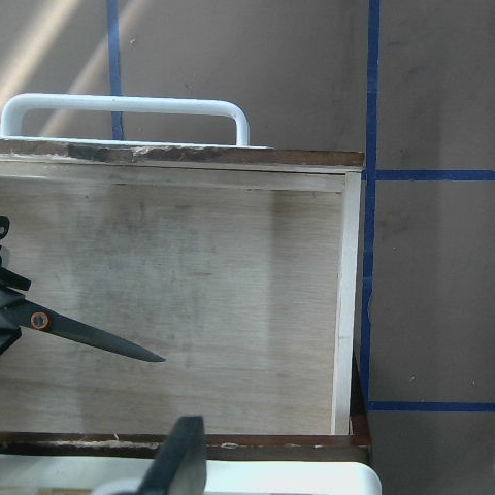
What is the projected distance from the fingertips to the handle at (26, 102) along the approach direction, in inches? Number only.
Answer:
6.6
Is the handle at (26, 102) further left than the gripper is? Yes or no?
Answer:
Yes.
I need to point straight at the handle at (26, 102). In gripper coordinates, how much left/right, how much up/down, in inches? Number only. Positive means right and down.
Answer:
[-8.0, -5.4]
